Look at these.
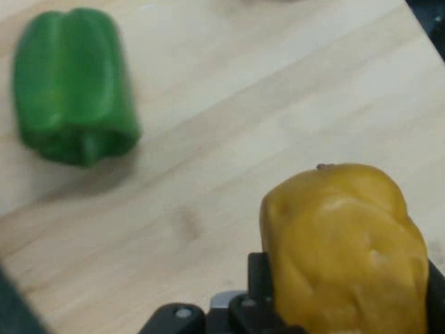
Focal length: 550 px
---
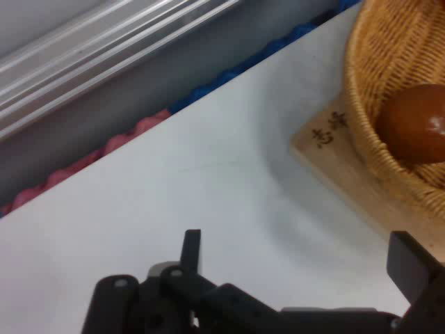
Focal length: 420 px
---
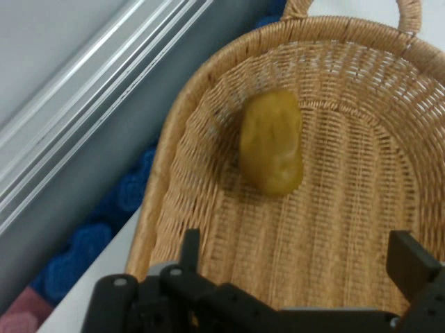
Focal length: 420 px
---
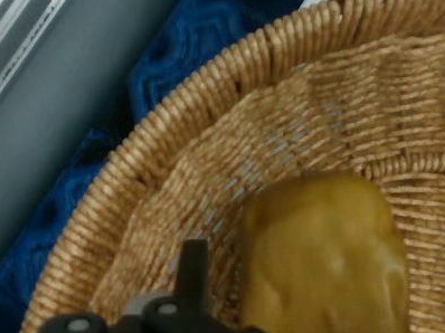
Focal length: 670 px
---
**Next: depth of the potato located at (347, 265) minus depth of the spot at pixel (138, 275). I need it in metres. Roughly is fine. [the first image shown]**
roughly -0.20 metres

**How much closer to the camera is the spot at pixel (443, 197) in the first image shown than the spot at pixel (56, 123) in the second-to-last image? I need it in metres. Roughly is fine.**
0.15 metres

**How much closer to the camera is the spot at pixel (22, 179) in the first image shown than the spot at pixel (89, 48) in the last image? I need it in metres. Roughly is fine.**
0.15 metres

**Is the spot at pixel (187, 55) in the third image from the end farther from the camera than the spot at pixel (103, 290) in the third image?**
yes

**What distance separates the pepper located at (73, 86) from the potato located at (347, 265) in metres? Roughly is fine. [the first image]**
roughly 0.21 metres

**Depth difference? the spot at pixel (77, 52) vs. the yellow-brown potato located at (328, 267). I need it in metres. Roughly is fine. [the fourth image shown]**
roughly 0.29 metres

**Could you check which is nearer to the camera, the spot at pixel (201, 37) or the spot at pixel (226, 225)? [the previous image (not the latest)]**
the spot at pixel (226, 225)

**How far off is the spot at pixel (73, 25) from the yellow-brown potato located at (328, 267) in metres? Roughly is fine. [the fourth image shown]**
roughly 0.33 metres

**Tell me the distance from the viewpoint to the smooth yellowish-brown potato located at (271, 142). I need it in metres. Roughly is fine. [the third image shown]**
roughly 0.34 metres

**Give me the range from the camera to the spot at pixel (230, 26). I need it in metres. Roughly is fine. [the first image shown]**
roughly 0.38 metres

